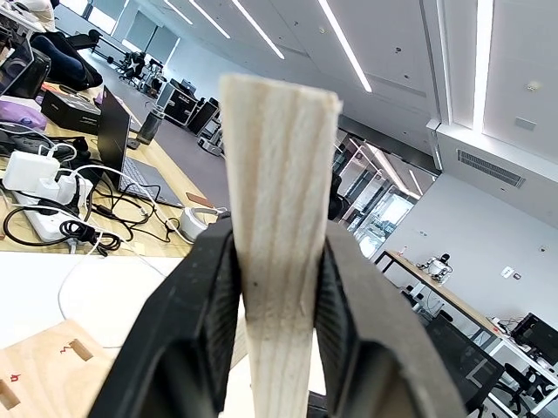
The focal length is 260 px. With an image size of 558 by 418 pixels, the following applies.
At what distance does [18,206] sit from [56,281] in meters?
0.207

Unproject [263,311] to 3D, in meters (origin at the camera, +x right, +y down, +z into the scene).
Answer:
(-0.004, 0.030, 0.082)

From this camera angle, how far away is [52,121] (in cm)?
100.2

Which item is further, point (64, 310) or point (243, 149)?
point (64, 310)

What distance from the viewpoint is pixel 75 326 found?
0.376 meters

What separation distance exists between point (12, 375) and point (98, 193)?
0.575 meters

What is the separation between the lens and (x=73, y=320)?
41.0cm

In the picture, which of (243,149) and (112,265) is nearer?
(243,149)

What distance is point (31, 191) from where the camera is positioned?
538 mm

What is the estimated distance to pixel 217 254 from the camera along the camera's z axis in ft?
0.236

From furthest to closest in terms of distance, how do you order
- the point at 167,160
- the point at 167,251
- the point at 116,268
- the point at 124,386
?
the point at 167,160 > the point at 167,251 > the point at 116,268 > the point at 124,386

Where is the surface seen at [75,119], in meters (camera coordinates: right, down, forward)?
(-0.783, -0.373, 1.029)

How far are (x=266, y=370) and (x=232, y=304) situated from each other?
3.9 cm

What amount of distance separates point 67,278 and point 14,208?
0.212m

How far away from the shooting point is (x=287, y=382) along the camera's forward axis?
98 millimetres

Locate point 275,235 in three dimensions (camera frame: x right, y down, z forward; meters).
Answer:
(0.000, 0.005, 0.071)

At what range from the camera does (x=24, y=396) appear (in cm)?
27.6

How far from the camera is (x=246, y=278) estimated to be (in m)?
0.077

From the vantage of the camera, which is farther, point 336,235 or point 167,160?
point 167,160

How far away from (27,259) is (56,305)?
0.111 meters

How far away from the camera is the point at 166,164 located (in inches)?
56.32

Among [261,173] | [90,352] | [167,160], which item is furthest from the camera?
[167,160]

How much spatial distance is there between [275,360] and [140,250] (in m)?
0.662
